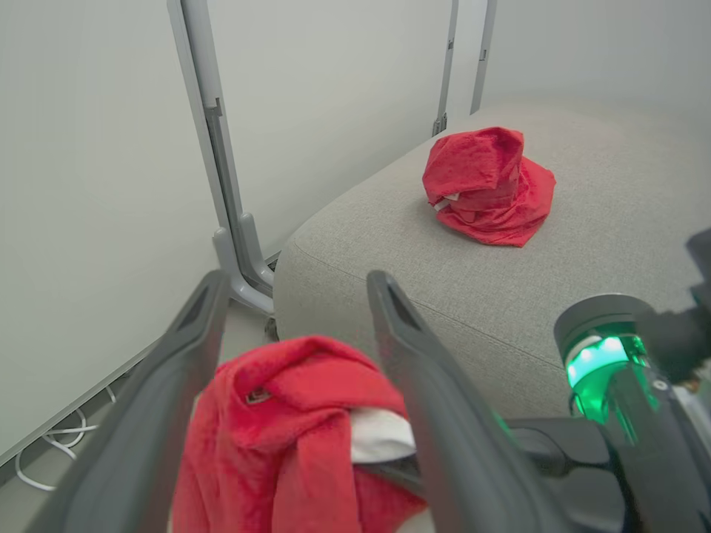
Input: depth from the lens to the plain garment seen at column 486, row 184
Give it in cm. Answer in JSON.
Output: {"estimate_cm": 44.3}
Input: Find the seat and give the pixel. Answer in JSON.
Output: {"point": [612, 244]}
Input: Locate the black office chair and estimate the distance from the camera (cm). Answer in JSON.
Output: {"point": null, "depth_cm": null}
